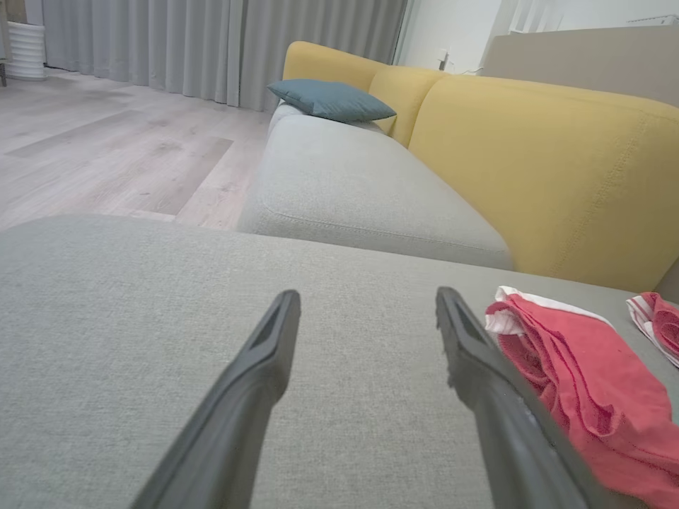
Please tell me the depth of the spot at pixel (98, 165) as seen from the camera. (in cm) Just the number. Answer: 147.4
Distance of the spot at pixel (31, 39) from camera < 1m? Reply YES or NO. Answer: NO
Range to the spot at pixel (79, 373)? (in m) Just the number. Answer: 0.218
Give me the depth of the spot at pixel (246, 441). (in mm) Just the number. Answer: 64
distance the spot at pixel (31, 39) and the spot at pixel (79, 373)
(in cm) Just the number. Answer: 332.8
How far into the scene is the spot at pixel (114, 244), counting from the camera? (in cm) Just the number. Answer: 36.0
